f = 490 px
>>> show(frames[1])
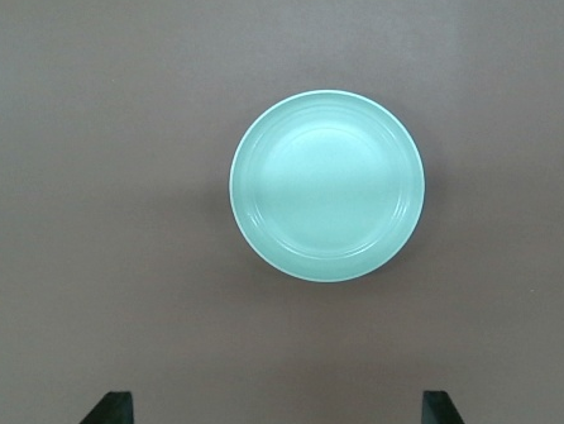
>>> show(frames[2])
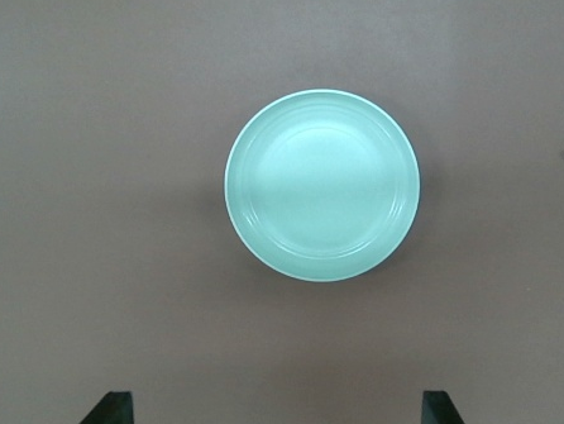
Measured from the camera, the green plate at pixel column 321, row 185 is 513 millimetres away.
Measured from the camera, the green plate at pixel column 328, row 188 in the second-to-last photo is 514 millimetres away.
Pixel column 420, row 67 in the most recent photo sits 485 millimetres from the camera.
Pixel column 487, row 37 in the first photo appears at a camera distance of 473 millimetres.
